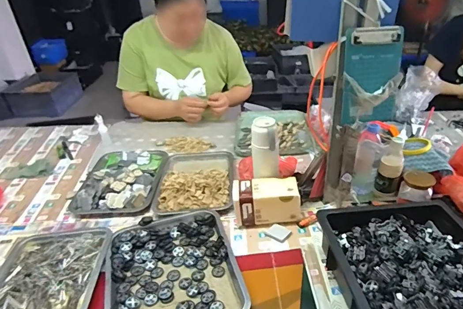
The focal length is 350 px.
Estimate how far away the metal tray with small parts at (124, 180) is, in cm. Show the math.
Endpoints: (69, 211), (167, 154)
Physical span ≈ 32.2 cm
Span in pixels = √((167 − 69)² + (211 − 154)²) = 113 px
Depth = focal length × physical span / span in pixels = 350 × 32.2 / 113 = 99.7 cm
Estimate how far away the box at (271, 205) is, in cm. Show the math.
Endpoints: (232, 201), (301, 201)
Physical span ≈ 16.7 cm
Span in pixels = 301 − 232 = 69 px
Depth = focal length × physical span / span in pixels = 350 × 16.7 / 69 = 84.7 cm
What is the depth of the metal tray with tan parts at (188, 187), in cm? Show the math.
Endpoints: (153, 196), (231, 196)
Physical span ≈ 22.3 cm
Span in pixels = 231 − 153 = 78 px
Depth = focal length × physical span / span in pixels = 350 × 22.3 / 78 = 100.1 cm
